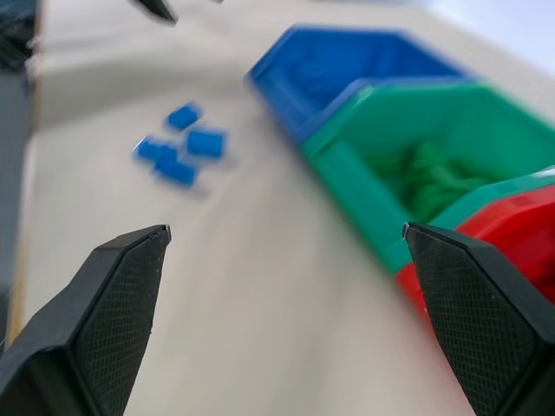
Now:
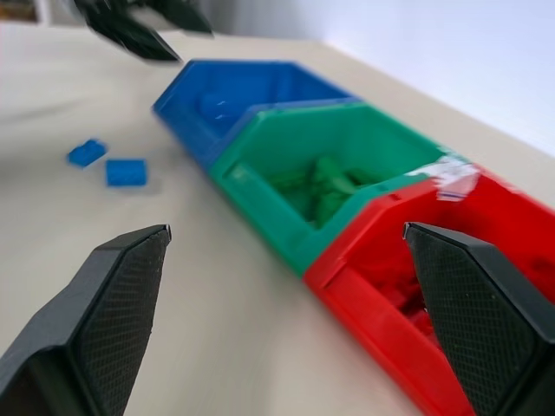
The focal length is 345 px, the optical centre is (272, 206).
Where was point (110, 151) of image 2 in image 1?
[204, 116]
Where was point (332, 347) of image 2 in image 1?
[419, 357]
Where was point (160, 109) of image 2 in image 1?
[256, 77]
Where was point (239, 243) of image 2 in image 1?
[325, 228]
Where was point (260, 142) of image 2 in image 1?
[360, 121]
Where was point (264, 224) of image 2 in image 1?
[356, 211]
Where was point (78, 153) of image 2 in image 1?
[176, 116]
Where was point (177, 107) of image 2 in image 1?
[273, 76]
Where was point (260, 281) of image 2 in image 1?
[345, 271]
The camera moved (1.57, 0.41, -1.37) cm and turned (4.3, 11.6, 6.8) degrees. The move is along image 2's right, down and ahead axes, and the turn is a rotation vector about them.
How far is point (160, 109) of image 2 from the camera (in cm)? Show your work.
Match in image 1: (256, 77)
Lens distortion: small
Without the rotation = (256, 77) rotated by (-4.3, -11.6, -6.8) degrees = (172, 109)
Shift in x = 172 - 160 = 12 px
Pixels from centre = 172 - 272 = -100 px
Depth = (focal length × move right - pixels from centre × move ahead) / shift = (345 × 1.57 - (-100) × (-1.37)) / 12 = (541.65 - 137) / 12 = 404.65 / 12 = 33.7 cm
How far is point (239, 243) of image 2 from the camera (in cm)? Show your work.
Match in image 1: (325, 228)
Lens distortion: small
Without the rotation = (325, 228) rotated by (-4.3, -11.6, -6.8) degrees = (259, 252)
Shift in x = 259 - 239 = 20 px
Pixels from centre = 259 - 272 = -13 px
Depth = (focal length × move right - pixels from centre × move ahead) / shift = (345 × 1.57 - (-13) × (-1.37)) / 20 = (541.65 - 17.81) / 20 = 523.84 / 20 = 26.2 cm
